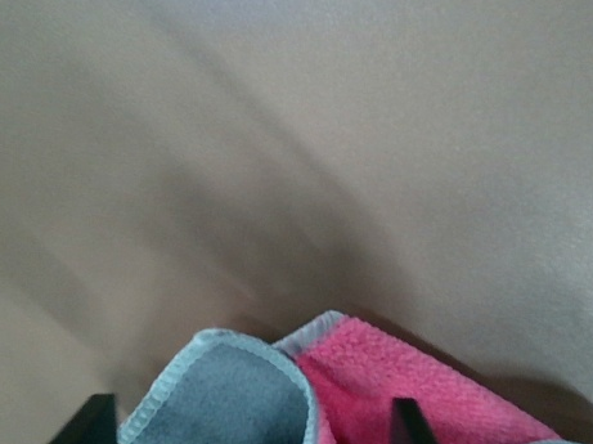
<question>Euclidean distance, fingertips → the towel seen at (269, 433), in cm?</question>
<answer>That's about 1.0 cm.</answer>
